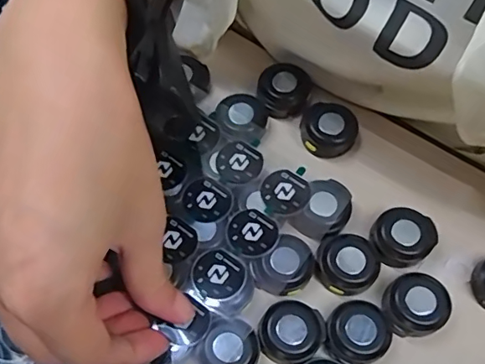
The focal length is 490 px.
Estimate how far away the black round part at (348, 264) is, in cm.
24.0
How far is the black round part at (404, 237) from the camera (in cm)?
24.5
